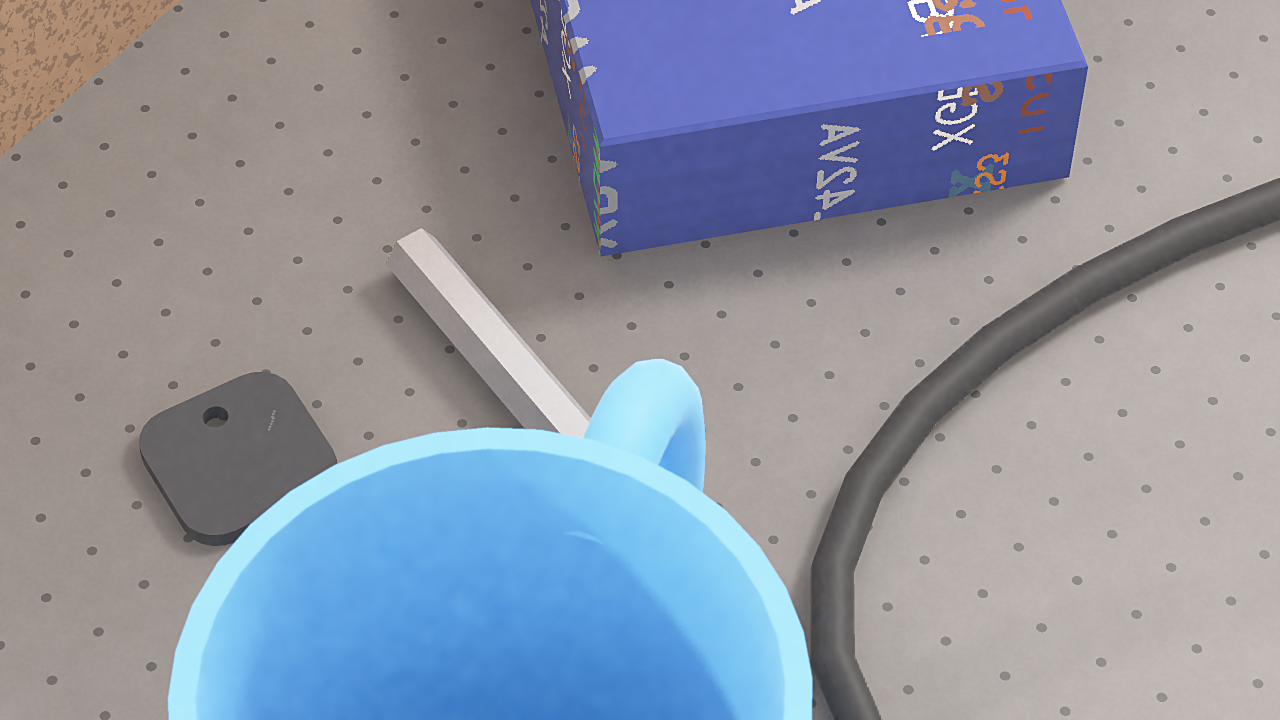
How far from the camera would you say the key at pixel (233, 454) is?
about 499 mm
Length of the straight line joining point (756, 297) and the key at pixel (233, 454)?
about 87 mm
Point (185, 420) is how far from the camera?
about 503 mm
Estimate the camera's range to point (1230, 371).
about 513 mm
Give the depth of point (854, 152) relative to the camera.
about 518 mm
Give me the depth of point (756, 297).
about 521 mm
